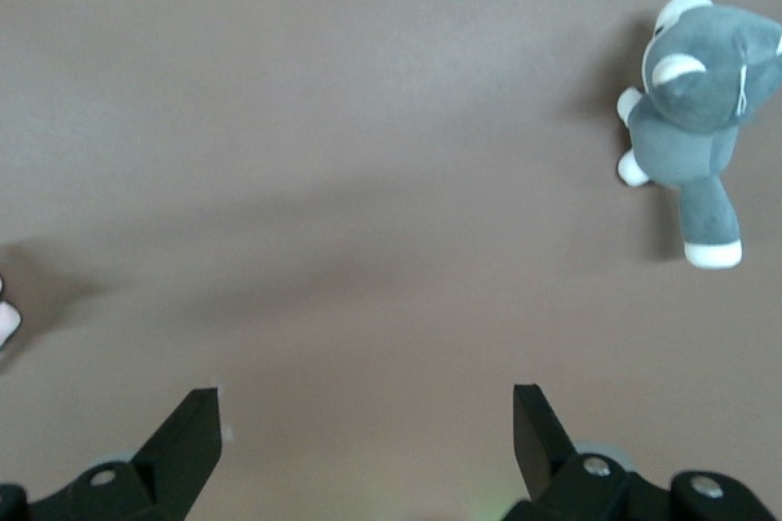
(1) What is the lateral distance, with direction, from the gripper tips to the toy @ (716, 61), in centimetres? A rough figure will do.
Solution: Just about 28 cm right.
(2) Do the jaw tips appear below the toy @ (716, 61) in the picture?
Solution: Yes.
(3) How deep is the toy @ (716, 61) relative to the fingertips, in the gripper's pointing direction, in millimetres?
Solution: 278 mm or so.
